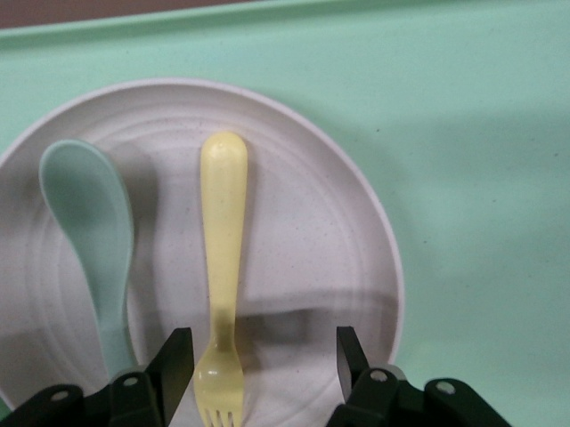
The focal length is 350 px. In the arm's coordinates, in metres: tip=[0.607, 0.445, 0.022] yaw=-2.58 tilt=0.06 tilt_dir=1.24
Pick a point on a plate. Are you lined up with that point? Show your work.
Plate: at (321, 267)
Where the gripper would land: (267, 325)
Gap right in the picture ~ 0.028 m
Gap up in the picture ~ 0.031 m
Picture right, in the arm's axes = (cos(yaw), sin(yaw)) = (cos(-2.58), sin(-2.58)) = (-0.846, -0.533)
Picture up, in the arm's axes = (-sin(yaw), cos(yaw)) = (0.533, -0.846)
Move = gap right * picture right + gap up * picture up = 0.028 * (-0.846, -0.533) + 0.031 * (0.533, -0.846) = (-0.007, -0.041) m
Target = tip + move = (0.607, 0.445) + (-0.007, -0.041) = (0.600, 0.404) m
Distance to move = sqrt((-0.007)**2 + (-0.041)**2) = 0.042 m
Lined up (within 0.02 m)? 0.042 >= 0.02, so no
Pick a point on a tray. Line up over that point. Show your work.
Tray: at (442, 95)
Where the gripper would land: (267, 325)
Gap right in the picture ~ 0.085 m
Gap up in the picture ~ 0.114 m
Picture right, in the arm's axes = (cos(yaw), sin(yaw)) = (cos(-2.58), sin(-2.58)) = (-0.846, -0.533)
Picture up, in the arm's axes = (-sin(yaw), cos(yaw)) = (0.533, -0.846)
Move = gap right * picture right + gap up * picture up = 0.085 * (-0.846, -0.533) + 0.114 * (0.533, -0.846) = (-0.011, -0.142) m
Target = tip + move = (0.607, 0.445) + (-0.011, -0.142) = (0.596, 0.303) m
Distance to move = sqrt((-0.011)**2 + (-0.142)**2) = 0.142 m
Lined up already (within 0.02 m)? 0.142 >= 0.02, so no
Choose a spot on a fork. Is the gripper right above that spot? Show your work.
Fork: at (218, 375)
Where the gripper would land: (267, 325)
Gap right in the picture ~ -0.023 m
Gap up in the picture ~ -0.018 m
Picture right, in the arm's axes = (cos(yaw), sin(yaw)) = (cos(-2.58), sin(-2.58)) = (-0.846, -0.533)
Picture up, in the arm's axes = (-sin(yaw), cos(yaw)) = (0.533, -0.846)
Move = gap right * picture right + gap up * picture up = -0.023 * (-0.846, -0.533) + (-0.018) * (0.533, -0.846) = (0.010, 0.027) m
Target = tip + move = (0.607, 0.445) + (0.010, 0.027) = (0.617, 0.472) m
Distance to move = sqrt(0.010**2 + 0.027**2) = 0.029 m
Lined up (within 0.02 m)? 0.029 >= 0.02, so no
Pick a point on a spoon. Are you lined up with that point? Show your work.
Spoon: at (84, 191)
Where the gripper would land: (267, 325)
Gap right in the picture ~ -0.077 m
Gap up in the picture ~ 0.072 m
Picture right, in the arm's axes = (cos(yaw), sin(yaw)) = (cos(-2.58), sin(-2.58)) = (-0.846, -0.533)
Picture up, in the arm's axes = (-sin(yaw), cos(yaw)) = (0.533, -0.846)
Move = gap right * picture right + gap up * picture up = -0.077 * (-0.846, -0.533) + 0.072 * (0.533, -0.846) = (0.104, -0.020) m
Target = tip + move = (0.607, 0.445) + (0.104, -0.020) = (0.711, 0.425) m
Distance to move = sqrt(0.104**2 + (-0.020)**2) = 0.106 m
Lined up (within 0.02 m)? 0.106 >= 0.02, so no
